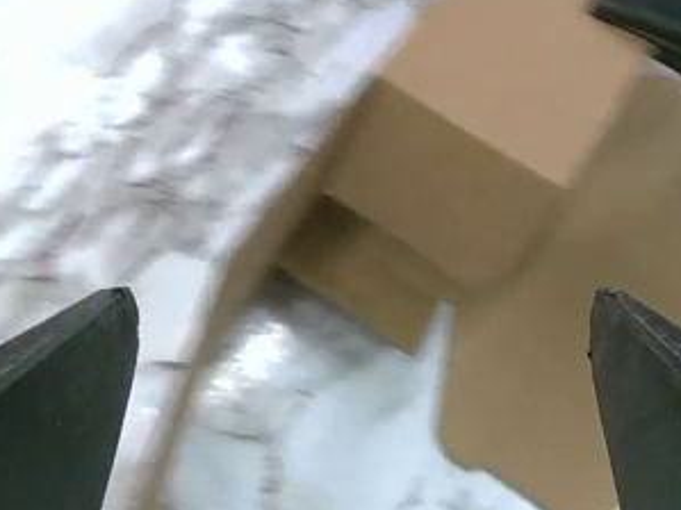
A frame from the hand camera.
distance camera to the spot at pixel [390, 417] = 30.4 centimeters.
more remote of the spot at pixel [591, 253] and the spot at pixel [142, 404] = The spot at pixel [591, 253].
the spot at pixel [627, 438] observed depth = 12.9 centimeters.
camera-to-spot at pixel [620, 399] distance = 13.1 centimeters.
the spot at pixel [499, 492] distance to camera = 30.3 centimeters.
